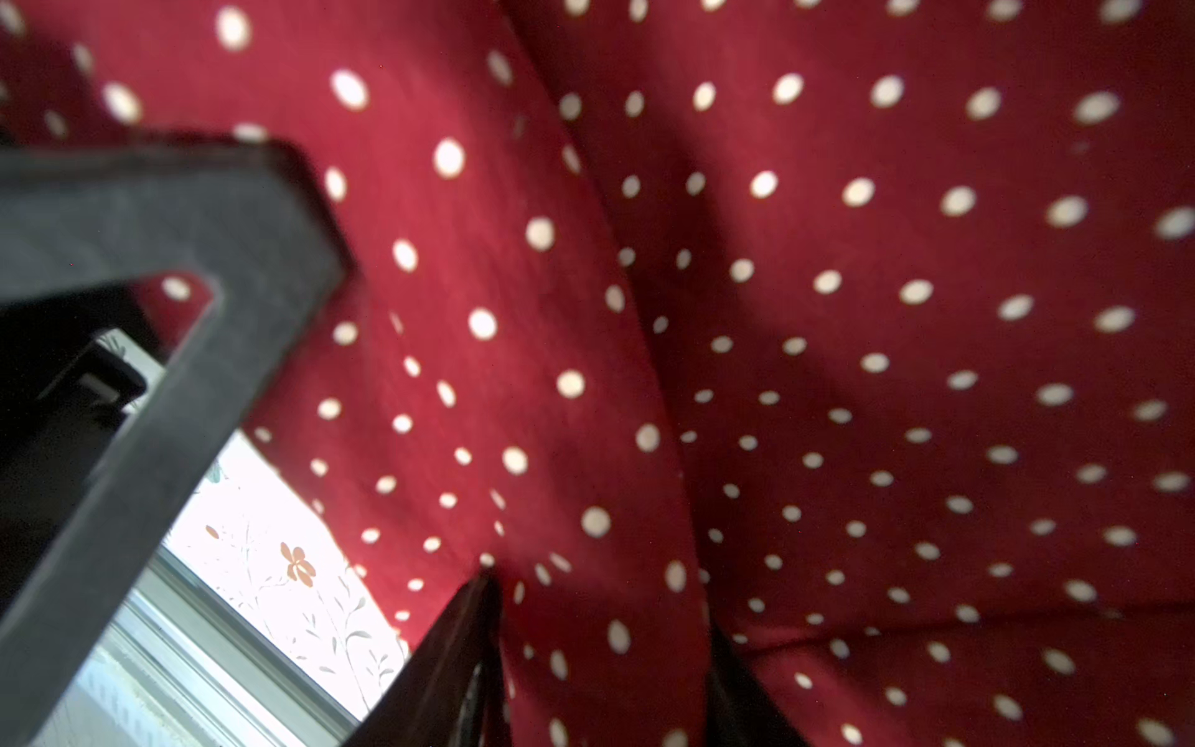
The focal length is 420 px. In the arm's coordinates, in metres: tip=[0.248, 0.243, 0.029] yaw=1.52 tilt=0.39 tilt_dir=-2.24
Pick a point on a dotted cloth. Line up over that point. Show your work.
Dotted cloth: at (790, 250)
Spot straight below the gripper: (585, 607)
Offset right in the picture ≈ 0.035 m
Offset up in the picture ≈ 0.073 m
Picture right, in the arm's axes = (cos(yaw), sin(yaw)) = (cos(1.52), sin(1.52)) = (0.051, 0.999)
Picture up, in the arm's axes = (-sin(yaw), cos(yaw)) = (-0.999, 0.051)
Move = offset right · picture right + offset up · picture up = 0.035 · (0.051, 0.999) + 0.073 · (-0.999, 0.051) = (-0.071, 0.039) m
Goal = tip + move = (0.248, 0.243) + (-0.071, 0.039) = (0.177, 0.282) m
Distance to move = √((-0.071)² + 0.039²) = 0.081 m
Lined up before the move (within 0.02 m)? 0.081 ≥ 0.02, so no
